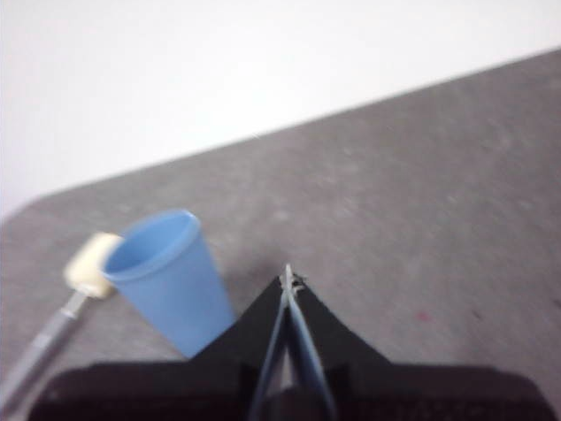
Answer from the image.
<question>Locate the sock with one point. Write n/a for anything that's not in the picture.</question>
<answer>n/a</answer>
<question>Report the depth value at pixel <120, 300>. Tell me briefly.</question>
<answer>The distance from the camera to pixel <120, 300> is 47cm.</answer>
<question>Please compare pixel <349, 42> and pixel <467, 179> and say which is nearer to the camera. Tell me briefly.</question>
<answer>Of pixel <349, 42> and pixel <467, 179>, nearest the camera position is pixel <467, 179>.</answer>
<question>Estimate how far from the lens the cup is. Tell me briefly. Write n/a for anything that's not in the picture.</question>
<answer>The range from the camera to the cup is 30cm.</answer>
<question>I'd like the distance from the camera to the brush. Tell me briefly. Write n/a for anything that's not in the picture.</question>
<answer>The range from the camera to the brush is 46cm.</answer>
